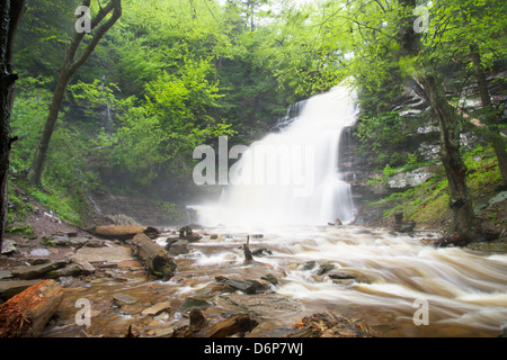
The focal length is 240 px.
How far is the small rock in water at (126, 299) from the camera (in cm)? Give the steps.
Endpoints: (112, 296), (135, 303)
Actual size ≈ 28.7 cm
Apparent size = √((135 - 112)² + (303 - 296)²) = 24 px
Depth = focal length × actual size / apparent size = 240 × 28.7 / 24 = 287.0 cm
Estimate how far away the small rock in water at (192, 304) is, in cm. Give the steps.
Endpoints: (179, 308), (211, 304)
Actual size ≈ 36.8 cm
Apparent size = √((211 - 179)² + (308 - 304)²) = 32 px
Depth = focal length × actual size / apparent size = 240 × 36.8 / 32 = 276.0 cm
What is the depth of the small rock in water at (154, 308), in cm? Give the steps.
Endpoints: (142, 314), (170, 302)
Actual size ≈ 33.3 cm
Apparent size = √((170 - 142)² + (314 - 302)²) = 30 px
Depth = focal length × actual size / apparent size = 240 × 33.3 / 30 = 266.4 cm
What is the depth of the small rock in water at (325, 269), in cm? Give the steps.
Endpoints: (316, 273), (335, 265)
Actual size ≈ 38.6 cm
Apparent size = √((335 - 316)² + (273 - 265)²) = 21 px
Depth = focal length × actual size / apparent size = 240 × 38.6 / 21 = 441.1 cm
